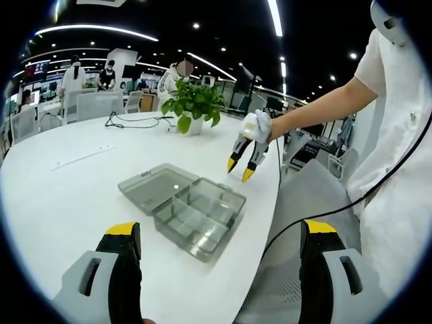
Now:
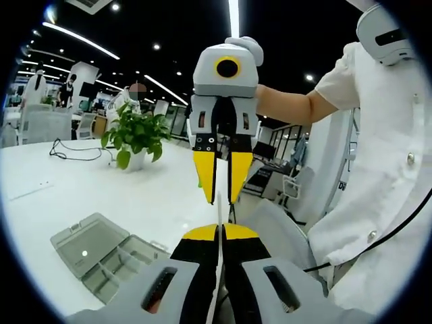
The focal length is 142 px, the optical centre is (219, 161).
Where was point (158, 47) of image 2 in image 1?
[198, 26]
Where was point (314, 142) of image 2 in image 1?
[360, 124]
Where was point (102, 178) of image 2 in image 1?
[165, 140]
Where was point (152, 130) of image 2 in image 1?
[211, 99]
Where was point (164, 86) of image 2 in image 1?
[209, 62]
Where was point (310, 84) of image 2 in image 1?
[355, 62]
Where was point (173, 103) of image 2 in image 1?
[219, 78]
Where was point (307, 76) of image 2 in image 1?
[351, 54]
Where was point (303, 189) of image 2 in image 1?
[346, 170]
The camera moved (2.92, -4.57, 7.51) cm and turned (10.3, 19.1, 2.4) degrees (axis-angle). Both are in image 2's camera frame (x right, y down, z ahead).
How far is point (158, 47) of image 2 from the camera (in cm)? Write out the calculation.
Match in image 1: (198, 26)
Lens distortion: too large to triangulate
Depth by eye ≈ 259.3 cm
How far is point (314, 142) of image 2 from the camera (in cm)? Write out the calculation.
Match in image 1: (360, 124)
Lens distortion: too large to triangulate
Depth by eye ≈ 224.8 cm
